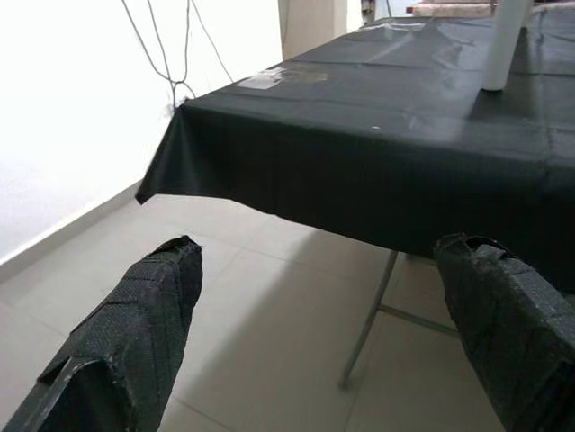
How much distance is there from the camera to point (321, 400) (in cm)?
83.0

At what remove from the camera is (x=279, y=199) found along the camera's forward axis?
0.40 m

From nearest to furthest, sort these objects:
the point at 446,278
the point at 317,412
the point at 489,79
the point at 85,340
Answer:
the point at 85,340, the point at 446,278, the point at 489,79, the point at 317,412

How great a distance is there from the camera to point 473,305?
82 millimetres

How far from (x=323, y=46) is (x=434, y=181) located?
536 millimetres

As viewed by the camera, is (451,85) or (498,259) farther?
(451,85)

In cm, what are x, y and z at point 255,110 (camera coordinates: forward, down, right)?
(40.7, -11.9, -3.6)

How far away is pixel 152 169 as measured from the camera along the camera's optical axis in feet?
1.43

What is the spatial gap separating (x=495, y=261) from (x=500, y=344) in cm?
1.7

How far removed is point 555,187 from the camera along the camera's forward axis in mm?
262

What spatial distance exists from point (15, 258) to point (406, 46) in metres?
1.37

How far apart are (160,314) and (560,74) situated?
1.882 feet

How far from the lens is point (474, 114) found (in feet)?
1.19

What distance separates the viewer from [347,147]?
337 mm

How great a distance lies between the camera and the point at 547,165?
267mm

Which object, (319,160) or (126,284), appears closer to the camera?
(126,284)

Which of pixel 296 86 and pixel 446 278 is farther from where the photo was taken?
pixel 296 86

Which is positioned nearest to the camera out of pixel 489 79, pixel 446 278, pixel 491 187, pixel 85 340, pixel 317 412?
pixel 85 340

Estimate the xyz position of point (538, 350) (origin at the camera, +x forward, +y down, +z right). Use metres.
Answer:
(0.063, 0.023, 0.043)

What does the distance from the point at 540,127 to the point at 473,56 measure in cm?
31.8

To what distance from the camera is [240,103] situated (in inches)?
16.95

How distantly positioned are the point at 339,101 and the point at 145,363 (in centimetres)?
40.0

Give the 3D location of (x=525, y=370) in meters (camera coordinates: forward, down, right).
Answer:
(0.066, 0.028, 0.043)
